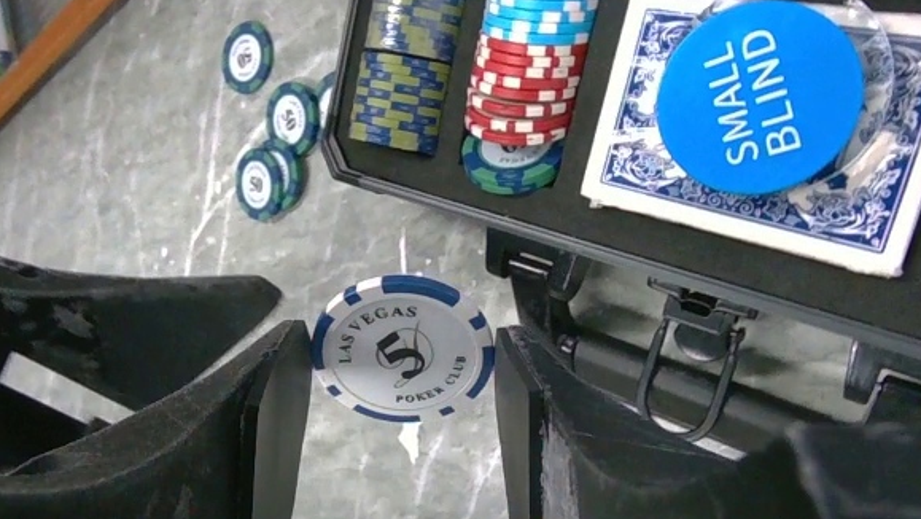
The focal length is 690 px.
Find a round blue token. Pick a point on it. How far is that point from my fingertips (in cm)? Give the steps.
Where the fingertips would meet: pixel (402, 344), depth ≈ 14.9 cm
Round blue token: pixel (761, 97), depth ≈ 17.8 cm
Forward = object depth - fingertip depth = 17.8 - 14.9 = 2.9 cm
Right of the fingertips ≈ 9.1 cm
Down from the fingertips ≈ -6.0 cm
Distance = √(forward² + right² + down²) = √(2.9² + 9.1² + (-6.0)²) = 11.3 cm
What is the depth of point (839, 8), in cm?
17.7
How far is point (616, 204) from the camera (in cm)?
21.7
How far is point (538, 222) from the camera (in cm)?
24.0
